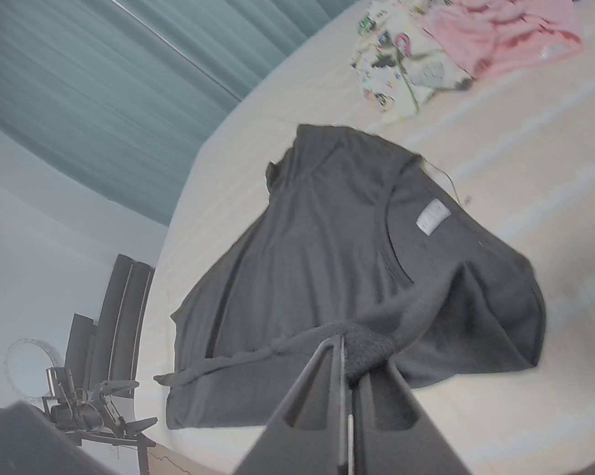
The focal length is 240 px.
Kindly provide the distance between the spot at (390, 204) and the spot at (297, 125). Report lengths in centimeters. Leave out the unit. 34.5
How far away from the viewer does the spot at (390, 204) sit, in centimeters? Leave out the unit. 23.3
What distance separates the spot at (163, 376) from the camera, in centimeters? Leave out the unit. 45.9
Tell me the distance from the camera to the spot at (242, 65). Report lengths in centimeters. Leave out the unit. 131.2
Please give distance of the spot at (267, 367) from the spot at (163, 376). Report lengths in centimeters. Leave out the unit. 35.5
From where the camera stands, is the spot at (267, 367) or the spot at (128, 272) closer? spot at (267, 367)
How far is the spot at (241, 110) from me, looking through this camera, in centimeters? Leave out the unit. 106.4
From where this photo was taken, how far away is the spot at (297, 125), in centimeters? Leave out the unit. 48.8
